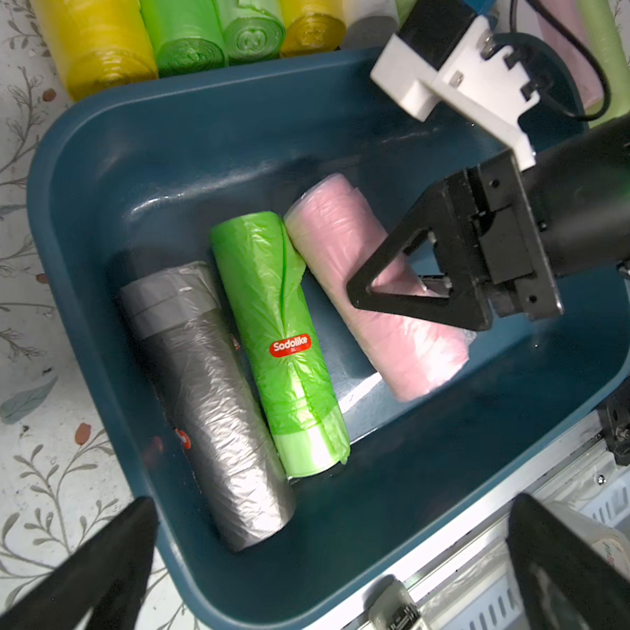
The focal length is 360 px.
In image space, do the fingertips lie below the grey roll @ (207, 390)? yes
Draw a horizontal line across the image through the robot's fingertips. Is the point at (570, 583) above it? no
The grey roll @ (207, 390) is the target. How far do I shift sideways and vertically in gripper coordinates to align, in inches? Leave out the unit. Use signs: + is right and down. -2.5, 1.2
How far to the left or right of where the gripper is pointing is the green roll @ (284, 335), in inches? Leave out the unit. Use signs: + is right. -1.0
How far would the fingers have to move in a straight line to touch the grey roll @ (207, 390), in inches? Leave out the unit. 4.4
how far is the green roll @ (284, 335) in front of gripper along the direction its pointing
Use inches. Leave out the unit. 4.3
